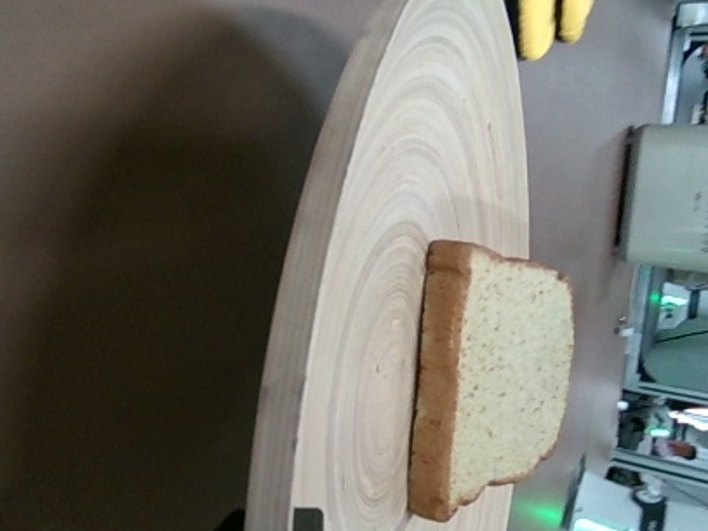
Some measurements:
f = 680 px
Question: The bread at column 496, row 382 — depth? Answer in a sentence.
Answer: From the lens, the bread at column 496, row 382 is about 0.311 meters away.

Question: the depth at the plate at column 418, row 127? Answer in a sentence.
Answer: The plate at column 418, row 127 is at a depth of 0.234 meters.

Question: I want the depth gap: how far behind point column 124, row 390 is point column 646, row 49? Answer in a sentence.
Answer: Depth-wise, point column 646, row 49 exceeds point column 124, row 390 by 1.100 meters.

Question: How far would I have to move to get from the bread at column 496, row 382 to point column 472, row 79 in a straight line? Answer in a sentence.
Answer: Measured point to point, the bread at column 496, row 382 and point column 472, row 79 are 0.134 meters apart.

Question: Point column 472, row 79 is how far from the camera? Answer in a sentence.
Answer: Point column 472, row 79 appears at a camera distance of 0.264 meters.

